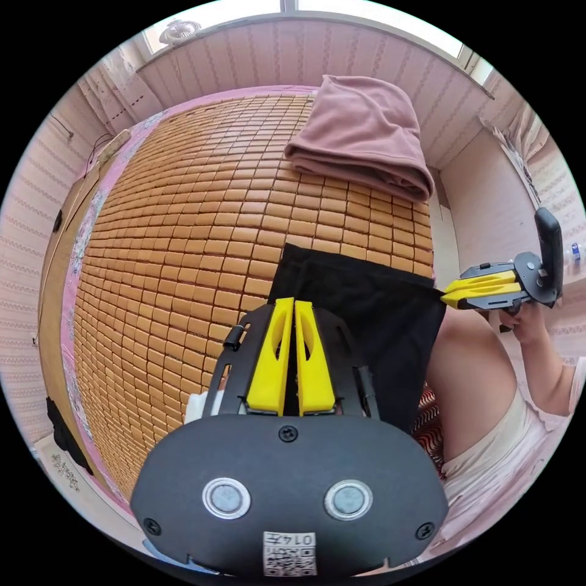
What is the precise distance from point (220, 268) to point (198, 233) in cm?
7.3

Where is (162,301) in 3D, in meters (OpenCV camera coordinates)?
(-0.197, 0.004, 0.211)

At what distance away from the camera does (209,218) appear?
22.4 cm

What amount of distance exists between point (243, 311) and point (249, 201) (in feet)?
0.525

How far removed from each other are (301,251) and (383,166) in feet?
0.570

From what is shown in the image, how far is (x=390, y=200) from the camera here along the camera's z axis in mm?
218

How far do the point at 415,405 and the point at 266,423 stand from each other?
234 mm

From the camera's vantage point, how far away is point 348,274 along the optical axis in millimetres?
197

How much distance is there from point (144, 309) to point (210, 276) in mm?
135

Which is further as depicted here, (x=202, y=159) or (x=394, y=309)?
(x=202, y=159)

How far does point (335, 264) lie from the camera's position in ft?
0.661

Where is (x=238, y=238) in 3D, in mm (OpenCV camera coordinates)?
(-76, -81, 217)

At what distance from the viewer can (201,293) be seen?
0.691ft

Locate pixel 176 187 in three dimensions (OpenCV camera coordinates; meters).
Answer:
(-0.222, -0.210, 0.236)

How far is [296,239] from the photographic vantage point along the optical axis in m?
0.213

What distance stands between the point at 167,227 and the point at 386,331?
0.361 meters

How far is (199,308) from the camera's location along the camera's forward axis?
0.683 feet

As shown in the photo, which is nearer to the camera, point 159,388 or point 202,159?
point 159,388

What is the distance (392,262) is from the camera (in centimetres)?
20.4

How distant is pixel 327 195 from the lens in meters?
0.220
